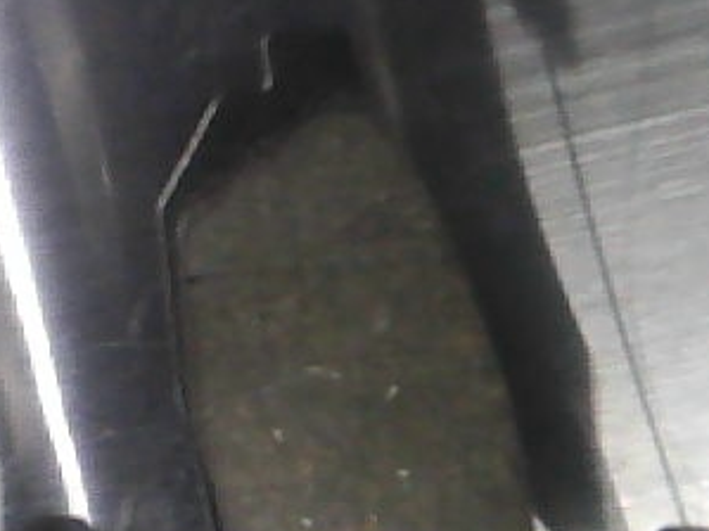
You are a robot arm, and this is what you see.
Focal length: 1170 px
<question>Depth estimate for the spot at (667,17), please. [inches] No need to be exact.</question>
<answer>Around 5 inches.</answer>
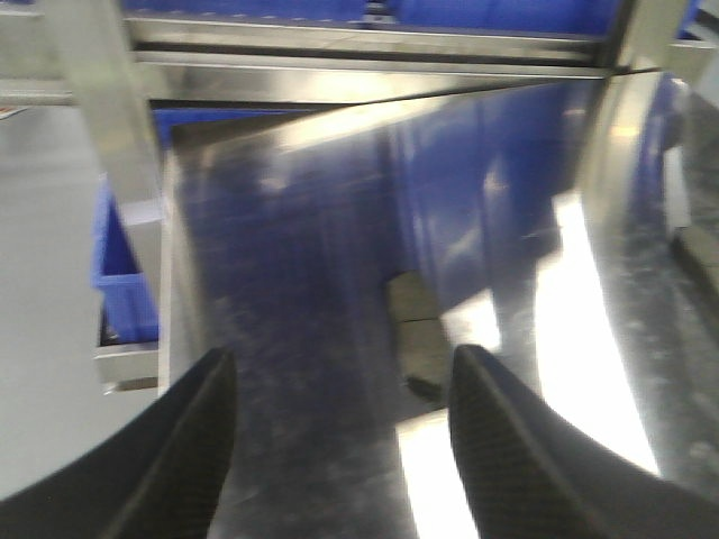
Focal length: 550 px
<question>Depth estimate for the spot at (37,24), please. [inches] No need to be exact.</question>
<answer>Around 21 inches.</answer>
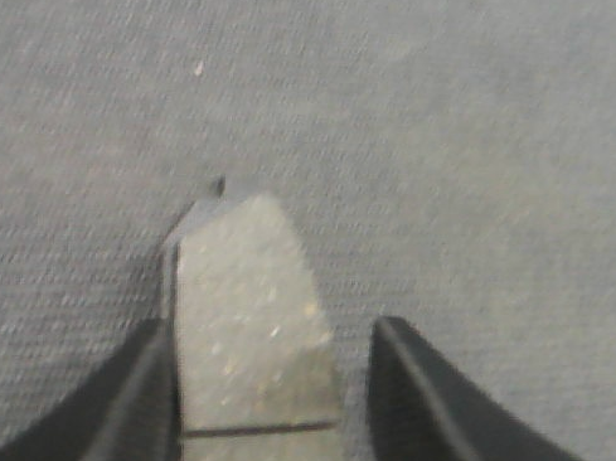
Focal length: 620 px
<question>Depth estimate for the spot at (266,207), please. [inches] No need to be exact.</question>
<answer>Around 5 inches.</answer>
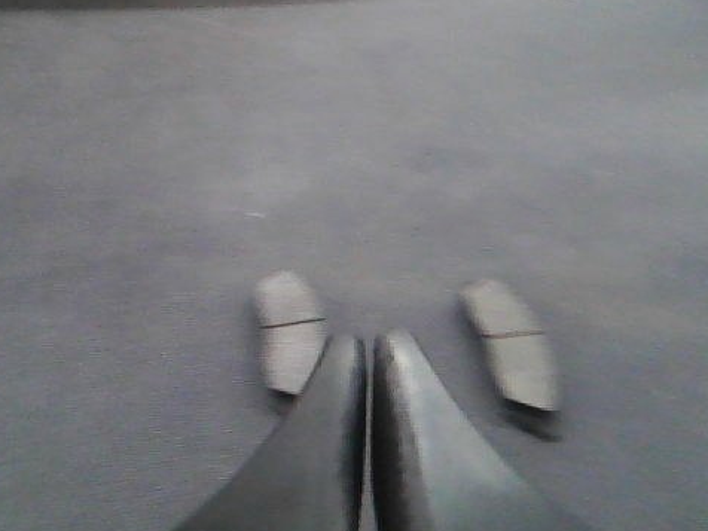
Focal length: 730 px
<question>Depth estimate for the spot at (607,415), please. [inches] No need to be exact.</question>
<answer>Around 16 inches.</answer>
